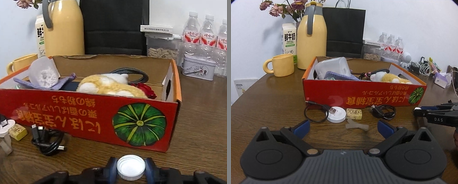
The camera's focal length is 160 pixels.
d(the surface at (22, 93), the surface at (89, 52))	43cm.
viewer distance to the desk at (226, 140)	18cm.
the white bottle cap at (130, 170) range from camera	12cm.
